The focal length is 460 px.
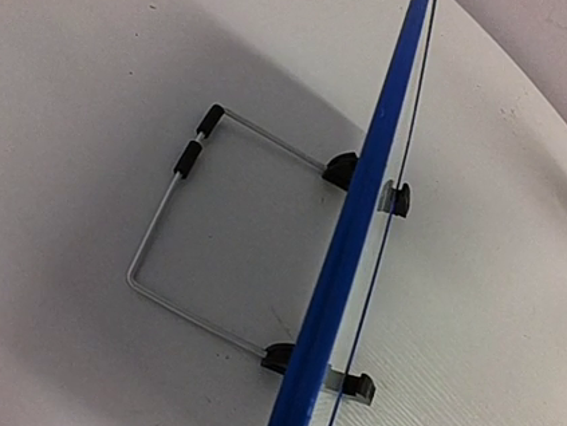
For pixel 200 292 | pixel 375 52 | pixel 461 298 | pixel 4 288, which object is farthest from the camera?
pixel 375 52

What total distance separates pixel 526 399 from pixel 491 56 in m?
0.474

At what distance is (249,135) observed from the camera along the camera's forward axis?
0.349 m

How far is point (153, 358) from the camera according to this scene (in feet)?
0.821

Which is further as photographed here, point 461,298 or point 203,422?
point 461,298

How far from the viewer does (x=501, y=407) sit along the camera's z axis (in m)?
0.333

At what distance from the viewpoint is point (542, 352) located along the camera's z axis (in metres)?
0.380

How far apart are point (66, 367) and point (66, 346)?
1.2 centimetres

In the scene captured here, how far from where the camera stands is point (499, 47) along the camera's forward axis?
0.622 metres

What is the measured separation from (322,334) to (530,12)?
2.297 feet

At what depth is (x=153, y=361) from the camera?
24.9 centimetres

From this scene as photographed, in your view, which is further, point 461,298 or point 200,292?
point 461,298

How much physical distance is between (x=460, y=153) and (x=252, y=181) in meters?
0.242

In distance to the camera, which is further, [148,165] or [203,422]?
[148,165]

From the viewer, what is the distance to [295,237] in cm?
32.5

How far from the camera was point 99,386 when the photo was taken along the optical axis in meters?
0.231

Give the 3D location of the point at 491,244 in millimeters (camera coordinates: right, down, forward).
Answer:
(202, 29, 412)

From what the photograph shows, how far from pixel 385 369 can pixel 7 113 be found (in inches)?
12.81

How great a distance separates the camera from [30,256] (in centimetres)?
24.6

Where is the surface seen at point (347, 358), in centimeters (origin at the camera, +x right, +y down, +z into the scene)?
(4.4, 10.0, 30.0)

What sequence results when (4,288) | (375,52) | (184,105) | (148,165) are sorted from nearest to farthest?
1. (4,288)
2. (148,165)
3. (184,105)
4. (375,52)

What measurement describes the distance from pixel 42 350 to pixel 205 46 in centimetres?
27.4

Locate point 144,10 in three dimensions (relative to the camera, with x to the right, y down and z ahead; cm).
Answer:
(-12.4, -18.1, 36.6)
